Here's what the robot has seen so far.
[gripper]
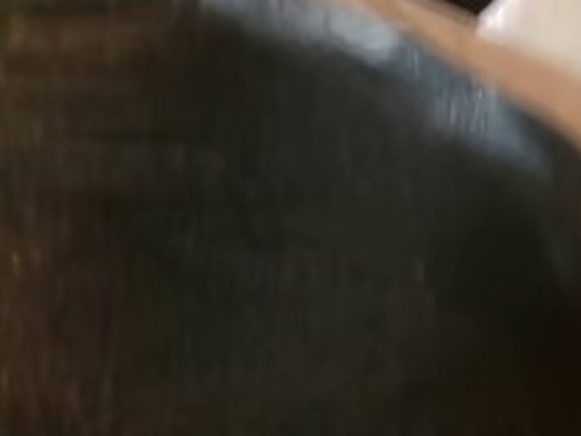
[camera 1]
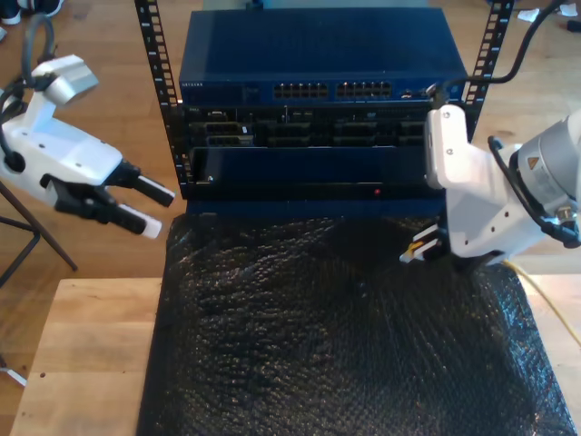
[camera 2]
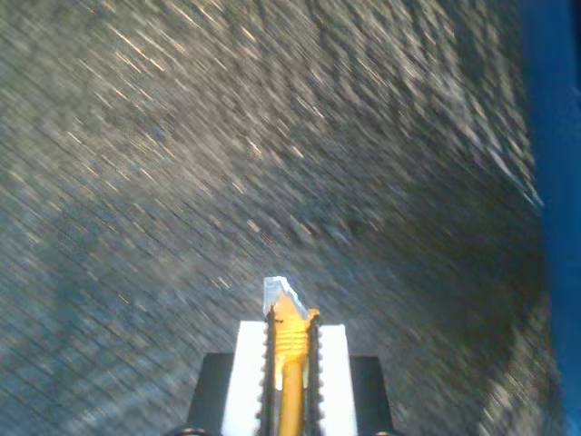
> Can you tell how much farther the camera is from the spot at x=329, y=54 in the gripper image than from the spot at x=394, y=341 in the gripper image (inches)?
4.3
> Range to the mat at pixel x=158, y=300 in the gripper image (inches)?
20.0
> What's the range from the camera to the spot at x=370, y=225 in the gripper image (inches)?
23.3
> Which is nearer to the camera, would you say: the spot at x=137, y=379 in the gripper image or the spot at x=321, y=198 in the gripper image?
spot at x=137, y=379 in the gripper image
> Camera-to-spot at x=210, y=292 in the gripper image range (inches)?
20.6
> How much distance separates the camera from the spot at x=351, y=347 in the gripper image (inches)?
21.0
